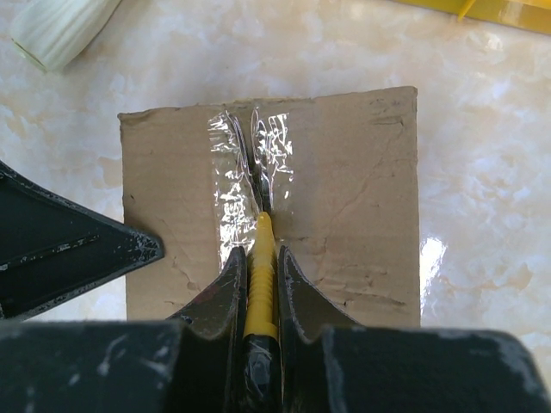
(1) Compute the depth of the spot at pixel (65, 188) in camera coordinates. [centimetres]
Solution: 31.5cm
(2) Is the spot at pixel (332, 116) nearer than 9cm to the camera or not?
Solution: no
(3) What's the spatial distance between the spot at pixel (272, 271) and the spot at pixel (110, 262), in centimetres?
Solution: 9.8cm
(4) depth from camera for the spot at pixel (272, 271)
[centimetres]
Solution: 12.5cm
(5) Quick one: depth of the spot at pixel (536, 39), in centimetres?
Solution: 25.1cm
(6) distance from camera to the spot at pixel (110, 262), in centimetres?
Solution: 17.5cm
